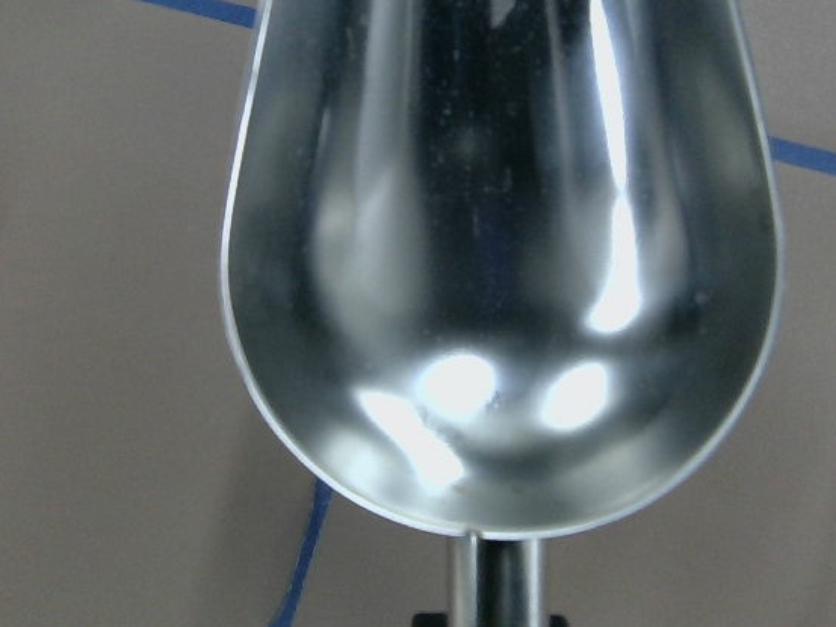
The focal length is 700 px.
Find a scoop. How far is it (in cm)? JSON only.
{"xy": [501, 247], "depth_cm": 15.4}
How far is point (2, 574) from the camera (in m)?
0.305
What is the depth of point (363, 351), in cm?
15.2
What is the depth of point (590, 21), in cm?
16.0
